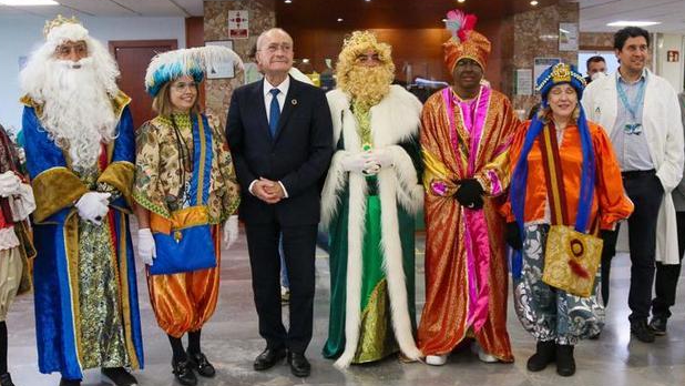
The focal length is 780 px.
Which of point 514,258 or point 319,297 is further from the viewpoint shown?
point 319,297

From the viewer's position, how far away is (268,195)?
3.81 m

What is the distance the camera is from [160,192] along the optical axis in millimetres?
3695

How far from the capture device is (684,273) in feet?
20.4

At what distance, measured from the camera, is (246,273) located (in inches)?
258

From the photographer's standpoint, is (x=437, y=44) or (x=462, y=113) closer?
(x=462, y=113)

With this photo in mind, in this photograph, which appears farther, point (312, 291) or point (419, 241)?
point (419, 241)

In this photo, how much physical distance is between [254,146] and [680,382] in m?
2.43

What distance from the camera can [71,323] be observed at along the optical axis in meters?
3.64

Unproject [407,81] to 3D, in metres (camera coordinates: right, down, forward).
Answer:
(0.77, -1.32, 9.18)

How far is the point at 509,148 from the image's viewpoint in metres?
3.98

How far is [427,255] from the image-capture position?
412 centimetres

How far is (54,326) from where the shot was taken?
12.0ft

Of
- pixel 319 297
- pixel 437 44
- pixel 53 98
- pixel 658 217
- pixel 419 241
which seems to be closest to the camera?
pixel 53 98

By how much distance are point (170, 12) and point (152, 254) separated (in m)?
7.14

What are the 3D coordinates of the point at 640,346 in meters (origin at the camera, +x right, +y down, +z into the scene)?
(1.71, 0.88, 4.36)

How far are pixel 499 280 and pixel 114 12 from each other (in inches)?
300

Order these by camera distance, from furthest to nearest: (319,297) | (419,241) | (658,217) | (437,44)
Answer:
(437,44)
(419,241)
(319,297)
(658,217)

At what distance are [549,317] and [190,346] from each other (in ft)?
6.10

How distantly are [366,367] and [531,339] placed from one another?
1100 millimetres

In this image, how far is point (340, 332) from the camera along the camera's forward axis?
4.20m

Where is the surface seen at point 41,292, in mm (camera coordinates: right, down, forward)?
(-1377, 456, 3650)

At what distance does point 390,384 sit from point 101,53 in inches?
83.5
